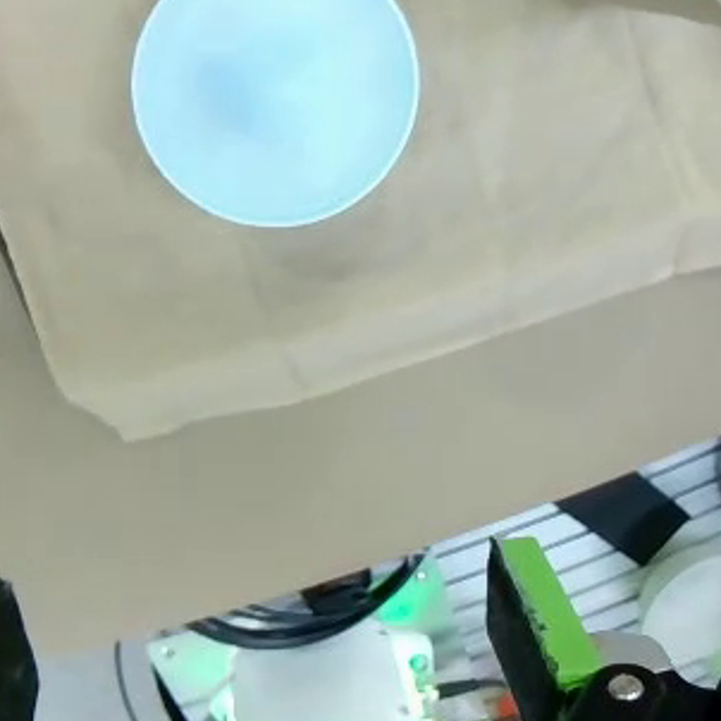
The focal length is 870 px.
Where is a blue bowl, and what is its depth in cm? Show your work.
Pixel: (273, 60)
Edge pixels: (132, 83), (418, 83)
Size in the image = 418 - 132 = 286 px
Physical size ~ 11.5 cm
Depth = focal length * physical size / size in the image = 870 * 11.5 / 286 = 35.0 cm
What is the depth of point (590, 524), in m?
0.644
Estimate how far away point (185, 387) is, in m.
0.421
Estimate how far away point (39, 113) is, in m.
0.373
